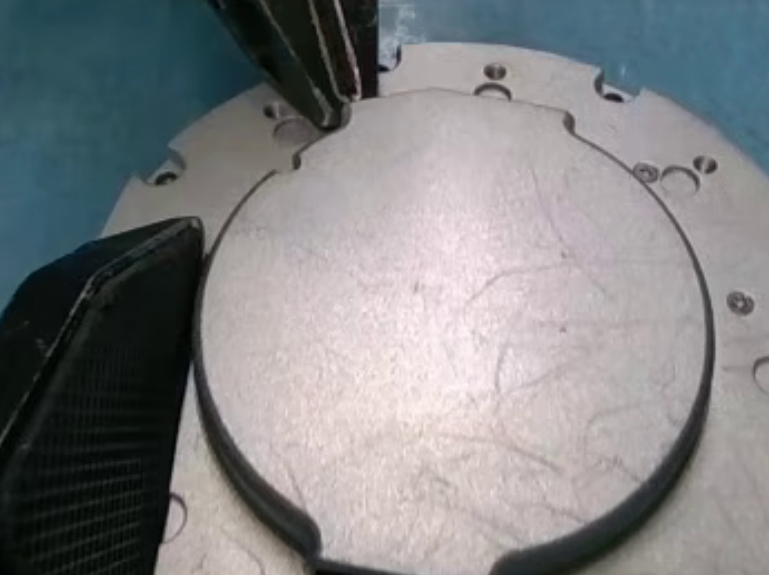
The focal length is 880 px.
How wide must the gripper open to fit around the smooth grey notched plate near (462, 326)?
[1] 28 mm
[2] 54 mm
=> [2] 54 mm
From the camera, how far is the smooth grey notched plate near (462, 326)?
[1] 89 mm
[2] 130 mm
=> [1] 89 mm
